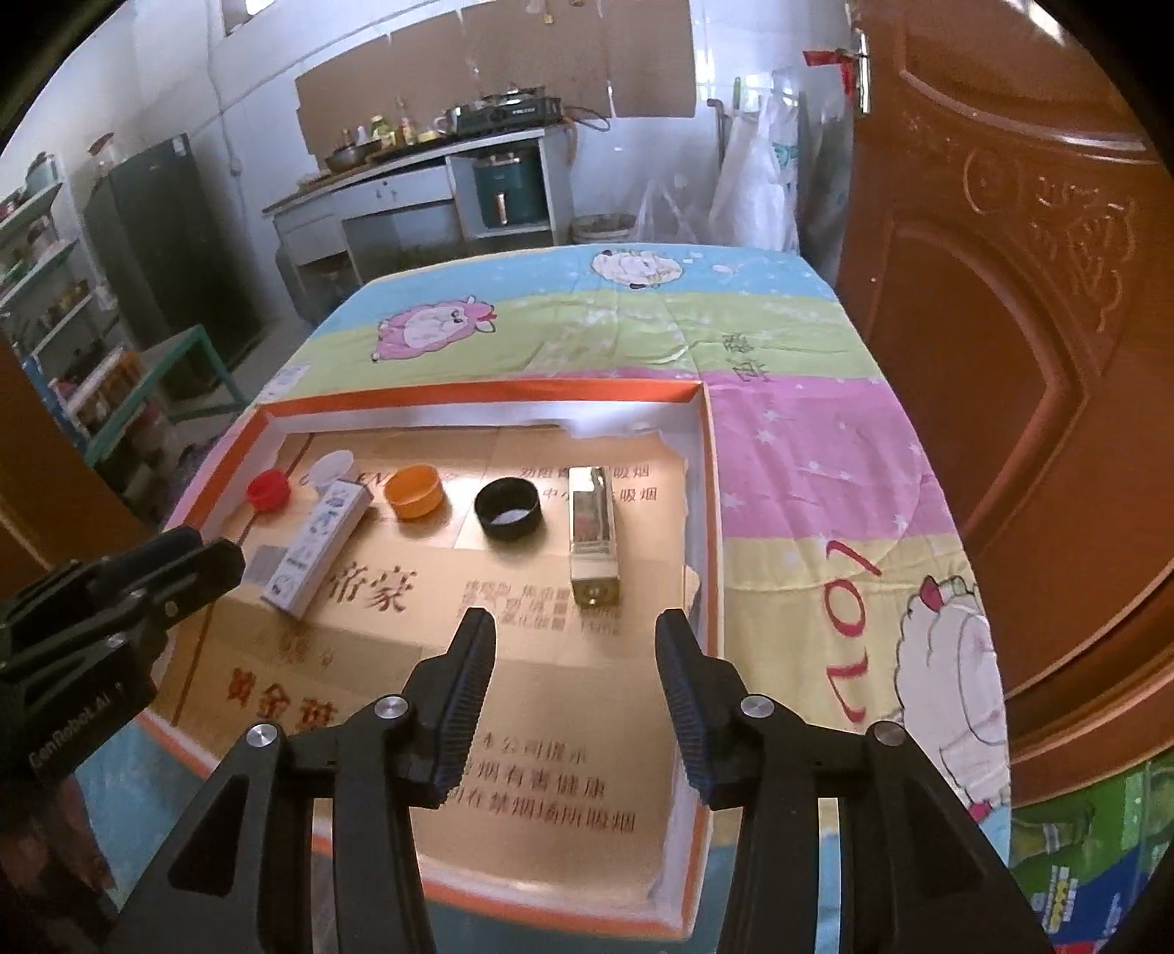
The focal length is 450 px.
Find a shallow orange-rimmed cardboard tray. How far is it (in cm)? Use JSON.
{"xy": [572, 823], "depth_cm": 12.7}
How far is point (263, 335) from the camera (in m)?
2.145
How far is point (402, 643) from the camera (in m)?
0.173
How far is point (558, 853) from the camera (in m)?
0.121
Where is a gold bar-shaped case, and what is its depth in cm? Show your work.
Position in the image: (593, 511)
Edges: (571, 537), (615, 535)
Size in pixels = √((615 - 571)² + (537 - 535)²) = 44 px
Real size ≈ 1.7 cm
Distance from the camera = focal length × real size / size in pixels = 450 × 1.7 / 44 = 17.4 cm
